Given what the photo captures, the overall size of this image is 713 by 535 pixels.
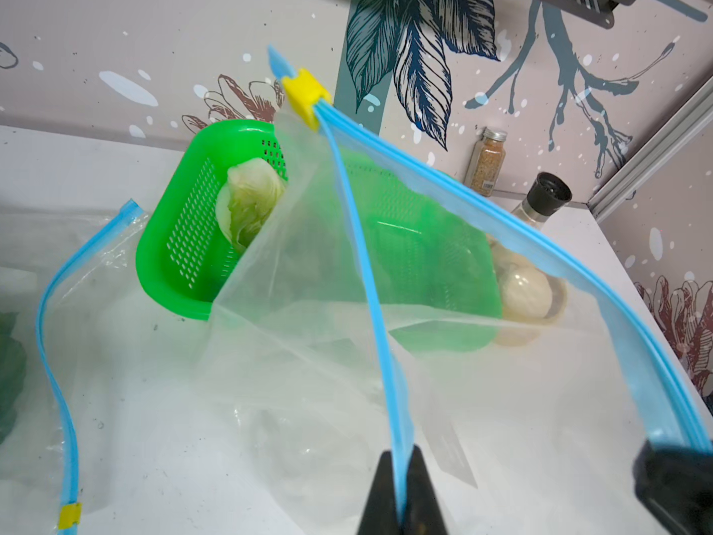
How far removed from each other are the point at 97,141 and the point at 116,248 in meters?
0.179

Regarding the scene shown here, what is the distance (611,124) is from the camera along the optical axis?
2.101 feet

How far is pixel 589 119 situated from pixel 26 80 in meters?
0.905

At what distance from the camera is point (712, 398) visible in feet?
1.788

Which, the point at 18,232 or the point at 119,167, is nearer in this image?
the point at 18,232

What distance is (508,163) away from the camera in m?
0.684

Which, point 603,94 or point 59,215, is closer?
point 59,215

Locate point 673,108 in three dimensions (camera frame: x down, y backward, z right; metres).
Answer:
(-0.301, -0.611, 0.640)

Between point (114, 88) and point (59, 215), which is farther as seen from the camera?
point (114, 88)

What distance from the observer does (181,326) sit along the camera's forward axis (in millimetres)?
393

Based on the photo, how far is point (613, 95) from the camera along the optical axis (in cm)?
59.1

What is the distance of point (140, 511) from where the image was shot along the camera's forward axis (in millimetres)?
303

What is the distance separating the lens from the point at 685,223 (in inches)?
23.52

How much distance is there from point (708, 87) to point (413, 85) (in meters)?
0.554

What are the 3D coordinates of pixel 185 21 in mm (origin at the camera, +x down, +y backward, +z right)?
(-292, -460, -212)

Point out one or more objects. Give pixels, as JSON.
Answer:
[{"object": "yellow slider", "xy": [304, 97]}, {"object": "held zipper bag", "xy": [516, 383]}]

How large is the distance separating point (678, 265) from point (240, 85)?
0.855 m

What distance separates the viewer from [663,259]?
63.4 centimetres
